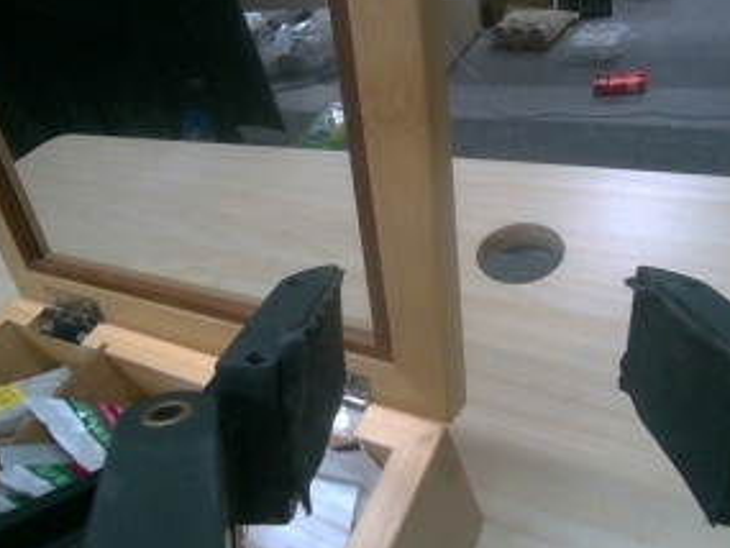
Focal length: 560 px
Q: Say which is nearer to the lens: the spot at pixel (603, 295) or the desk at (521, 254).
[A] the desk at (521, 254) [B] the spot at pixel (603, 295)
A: [B] the spot at pixel (603, 295)
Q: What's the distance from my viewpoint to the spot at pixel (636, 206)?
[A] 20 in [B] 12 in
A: [B] 12 in
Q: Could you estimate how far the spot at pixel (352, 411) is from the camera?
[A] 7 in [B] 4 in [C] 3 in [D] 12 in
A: [A] 7 in
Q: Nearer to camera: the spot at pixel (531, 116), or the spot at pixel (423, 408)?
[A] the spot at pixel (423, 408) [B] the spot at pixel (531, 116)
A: [A] the spot at pixel (423, 408)
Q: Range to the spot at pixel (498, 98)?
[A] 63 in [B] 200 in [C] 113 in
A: [A] 63 in
